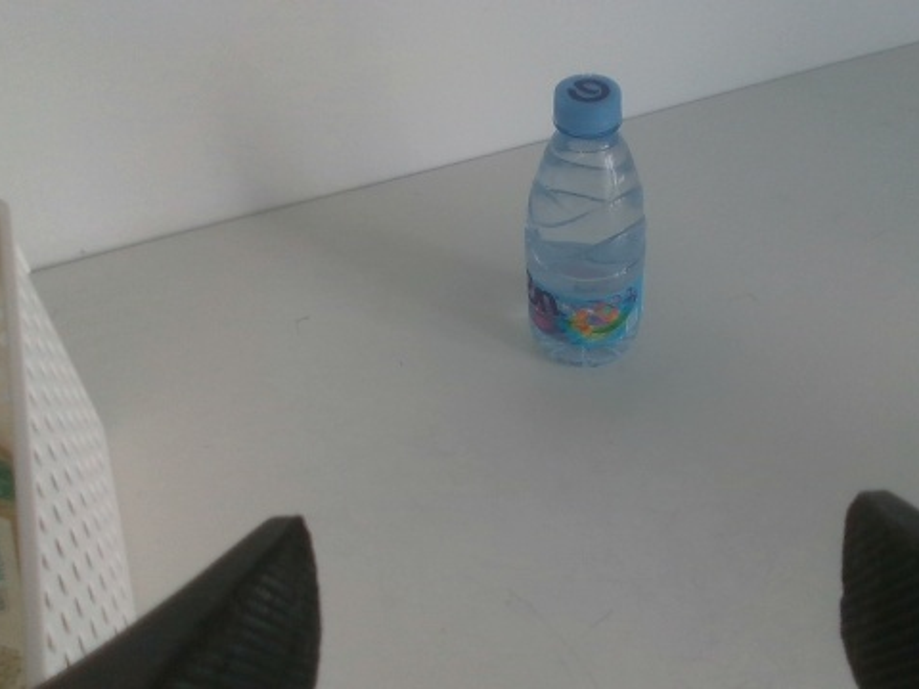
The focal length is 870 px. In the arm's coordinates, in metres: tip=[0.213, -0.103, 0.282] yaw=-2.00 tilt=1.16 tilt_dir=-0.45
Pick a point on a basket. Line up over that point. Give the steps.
Basket: pixel (64, 441)
Spot straight below the gripper: below the image
Error right in the image ≈ -0.201 m
Error up in the image ≈ 0.166 m
Image right, in the arm's axes = (cos(yaw), sin(yaw)) = (cos(-2.00), sin(-2.00)) = (-0.416, -0.909)
Image up, in the arm's axes = (-sin(yaw), cos(yaw)) = (0.909, -0.416)
Move = error right × image right + error up × image up = -0.201 × (-0.416, -0.909) + 0.166 × (0.909, -0.416) = (0.235, 0.114) m
New position = tip + move = (0.213, -0.103) + (0.235, 0.114) = (0.448, 0.011) m
Length of the move = √(0.235² + 0.114²) = 0.261 m
Lined up before moving (within 0.02 m)? 0.261 ≥ 0.02, so no
